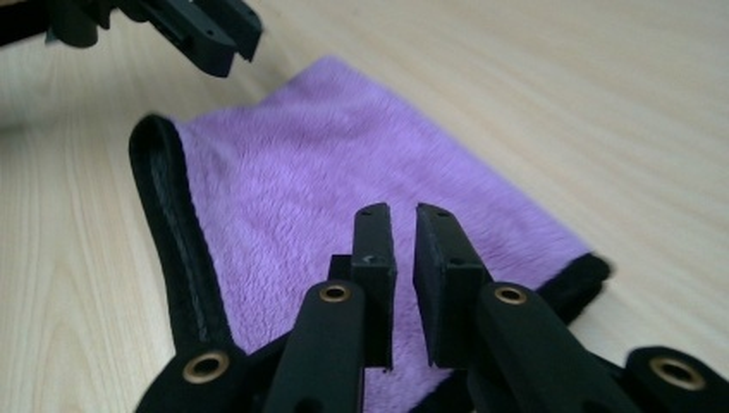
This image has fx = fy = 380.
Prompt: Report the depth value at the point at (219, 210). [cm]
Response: Approximately 19.3 centimeters.

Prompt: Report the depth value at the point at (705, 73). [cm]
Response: Approximately 23.6 centimeters.

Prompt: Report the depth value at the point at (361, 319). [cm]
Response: Approximately 6.2 centimeters.

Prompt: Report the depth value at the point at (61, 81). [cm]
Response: Approximately 33.9 centimeters.

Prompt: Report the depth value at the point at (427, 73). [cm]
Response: Approximately 27.3 centimeters.

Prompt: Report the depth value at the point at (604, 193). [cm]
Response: Approximately 18.7 centimeters.

